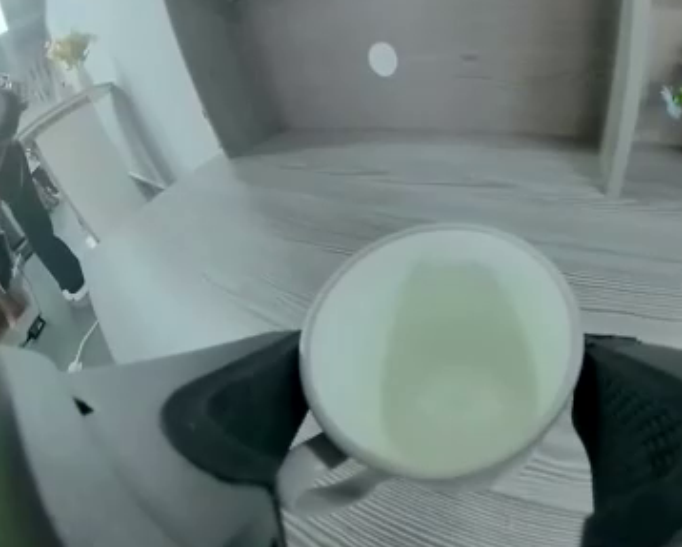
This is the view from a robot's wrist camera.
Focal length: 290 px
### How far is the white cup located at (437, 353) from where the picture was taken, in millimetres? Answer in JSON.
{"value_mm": 84}

